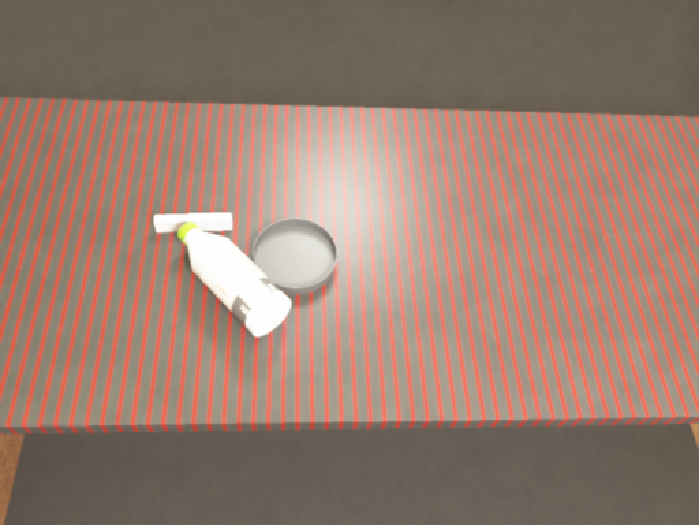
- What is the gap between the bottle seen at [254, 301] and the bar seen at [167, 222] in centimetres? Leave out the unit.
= 1.4
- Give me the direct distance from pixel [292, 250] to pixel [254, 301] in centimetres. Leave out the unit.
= 14.1
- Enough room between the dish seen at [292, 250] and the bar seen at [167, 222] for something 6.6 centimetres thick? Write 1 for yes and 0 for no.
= 0
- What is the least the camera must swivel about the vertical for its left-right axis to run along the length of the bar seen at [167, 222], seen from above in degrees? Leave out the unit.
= 6
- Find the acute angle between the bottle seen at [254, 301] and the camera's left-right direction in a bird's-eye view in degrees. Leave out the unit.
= 46
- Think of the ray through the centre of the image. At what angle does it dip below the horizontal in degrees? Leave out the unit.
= 56
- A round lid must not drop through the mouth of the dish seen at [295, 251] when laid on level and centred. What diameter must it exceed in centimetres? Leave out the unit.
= 11.7
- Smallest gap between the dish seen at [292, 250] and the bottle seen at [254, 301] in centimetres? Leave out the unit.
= 0.6
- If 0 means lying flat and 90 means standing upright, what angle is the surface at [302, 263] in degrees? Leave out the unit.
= 0
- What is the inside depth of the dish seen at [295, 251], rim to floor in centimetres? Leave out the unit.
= 1.7
